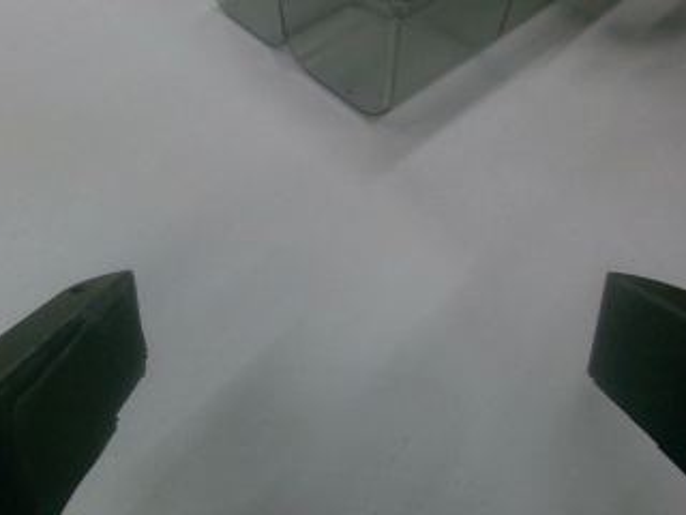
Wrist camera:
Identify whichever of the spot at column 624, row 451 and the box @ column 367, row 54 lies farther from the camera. The box @ column 367, row 54 is further.
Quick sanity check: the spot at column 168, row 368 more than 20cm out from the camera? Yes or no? No.
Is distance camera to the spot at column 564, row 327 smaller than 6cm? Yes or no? No.
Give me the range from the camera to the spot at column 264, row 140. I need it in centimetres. The camera is 17.6cm from the spot at column 264, row 140.
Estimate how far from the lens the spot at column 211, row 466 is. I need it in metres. Around 0.118m.
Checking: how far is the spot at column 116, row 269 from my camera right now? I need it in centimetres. 14.9cm.
